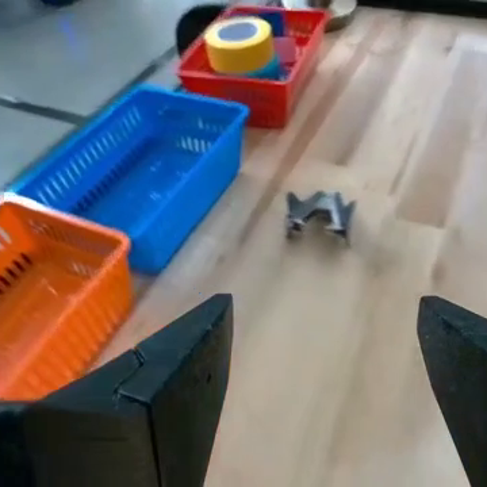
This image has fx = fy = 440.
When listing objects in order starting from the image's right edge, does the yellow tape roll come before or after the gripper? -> after
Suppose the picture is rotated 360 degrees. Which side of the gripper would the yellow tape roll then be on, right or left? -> left
